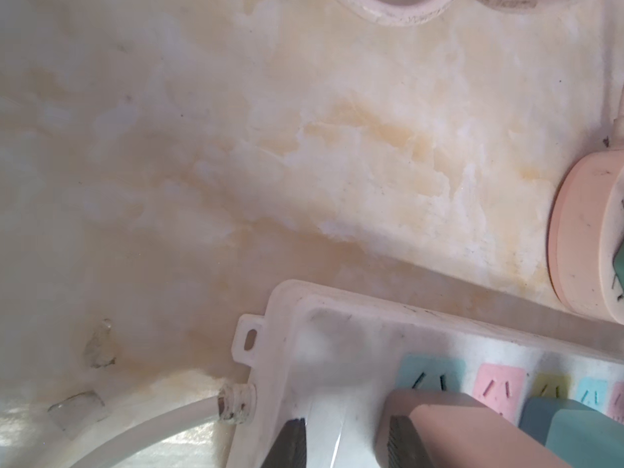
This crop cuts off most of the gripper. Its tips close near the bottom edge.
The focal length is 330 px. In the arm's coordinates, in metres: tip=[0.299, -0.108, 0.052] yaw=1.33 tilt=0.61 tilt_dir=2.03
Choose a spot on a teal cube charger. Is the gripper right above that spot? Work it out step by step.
Teal cube charger: pixel (620, 461)
Going straight down, the gripper lands at: (322, 417)
Error right in the image ≈ 0.104 m
Error up in the image ≈ -0.027 m
Image right, in the arm's axes = (cos(yaw), sin(yaw)) = (cos(1.33), sin(1.33)) = (0.238, 0.971)
Image up, in the arm's axes = (-sin(yaw), cos(yaw)) = (-0.971, 0.238)
Move = error right × image right + error up × image up = 0.104 × (0.238, 0.971) + (-0.027) × (-0.971, 0.238) = (0.051, 0.095) m
Goal = tip + move = (0.299, -0.108) + (0.051, 0.095) = (0.350, -0.013) m
Length of the move = √(0.051² + 0.095²) = 0.108 m
Lined up (within 0.02 m)? 0.108 ≥ 0.02, so no
